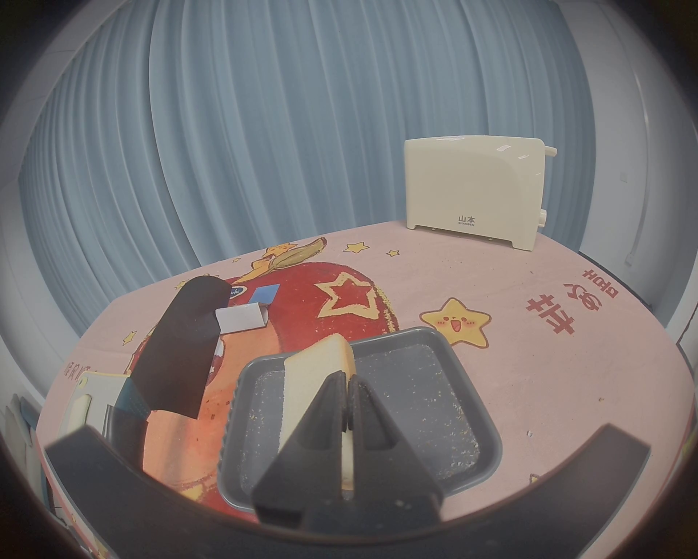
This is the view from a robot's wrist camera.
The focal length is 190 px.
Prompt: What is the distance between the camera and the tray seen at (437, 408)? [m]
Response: That's 0.09 meters.

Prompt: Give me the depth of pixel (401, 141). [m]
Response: Pixel (401, 141) sits about 0.72 meters away.

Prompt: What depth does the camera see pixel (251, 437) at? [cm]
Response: Roughly 9 centimeters.

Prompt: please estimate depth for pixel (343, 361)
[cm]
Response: 9 centimeters from the camera.

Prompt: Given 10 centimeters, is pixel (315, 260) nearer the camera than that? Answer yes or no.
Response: no

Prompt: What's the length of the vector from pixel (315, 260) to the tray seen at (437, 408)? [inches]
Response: It comes to 10 inches.

